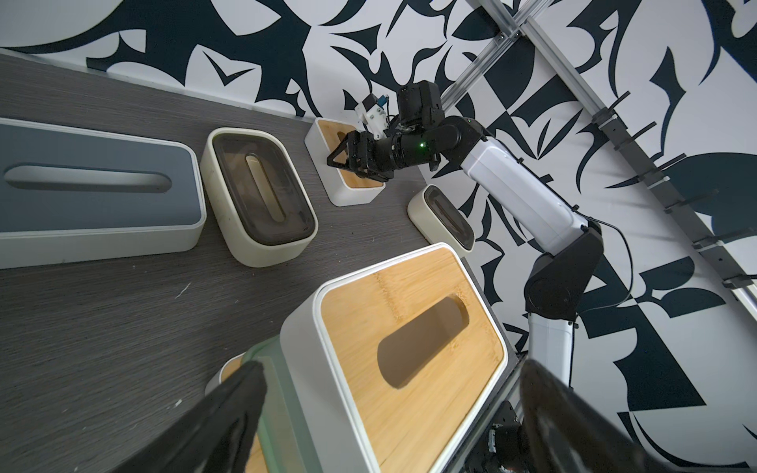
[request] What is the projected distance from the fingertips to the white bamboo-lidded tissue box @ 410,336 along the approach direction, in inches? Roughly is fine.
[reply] 3 inches
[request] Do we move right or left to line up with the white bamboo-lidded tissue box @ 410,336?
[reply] right
